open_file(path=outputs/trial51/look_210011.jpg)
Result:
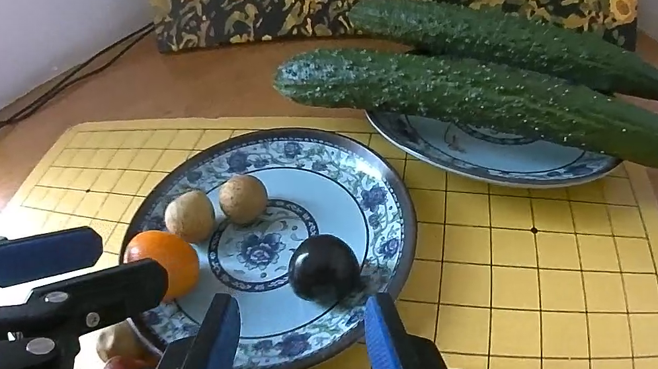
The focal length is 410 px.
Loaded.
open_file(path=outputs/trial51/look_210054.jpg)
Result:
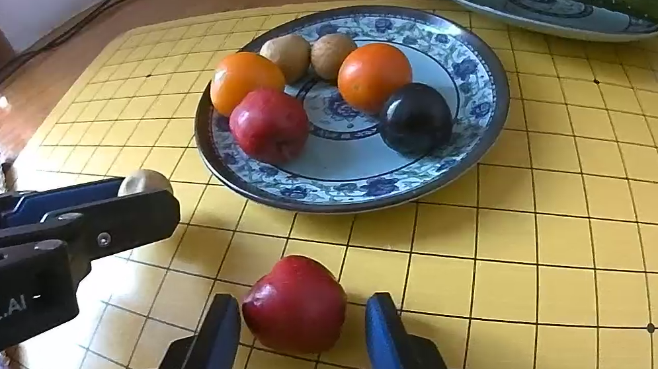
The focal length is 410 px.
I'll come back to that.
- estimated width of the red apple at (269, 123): 3.3 cm.
